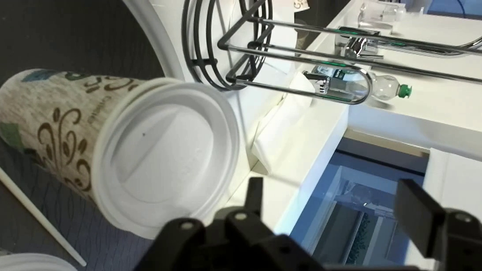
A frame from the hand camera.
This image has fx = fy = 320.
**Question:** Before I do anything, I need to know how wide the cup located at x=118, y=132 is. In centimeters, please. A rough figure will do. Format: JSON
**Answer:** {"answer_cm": 8}

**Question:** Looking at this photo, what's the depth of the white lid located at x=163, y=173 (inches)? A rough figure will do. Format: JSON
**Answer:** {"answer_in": 8}

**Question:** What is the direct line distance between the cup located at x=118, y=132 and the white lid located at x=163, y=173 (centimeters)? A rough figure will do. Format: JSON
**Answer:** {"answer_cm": 5}

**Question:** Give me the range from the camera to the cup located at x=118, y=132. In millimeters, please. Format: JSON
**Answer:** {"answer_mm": 158}

